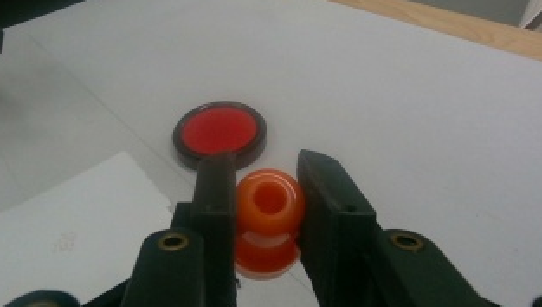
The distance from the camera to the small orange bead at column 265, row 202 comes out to 9.4 cm.
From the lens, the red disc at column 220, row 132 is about 27.4 cm away.
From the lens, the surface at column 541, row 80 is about 32.6 cm away.
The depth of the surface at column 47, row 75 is 36.9 cm.
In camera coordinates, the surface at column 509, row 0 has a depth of 144.5 cm.
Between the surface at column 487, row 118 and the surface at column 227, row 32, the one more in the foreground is the surface at column 487, row 118.
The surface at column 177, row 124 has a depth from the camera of 28.1 cm.
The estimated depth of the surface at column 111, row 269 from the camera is 20.5 cm.
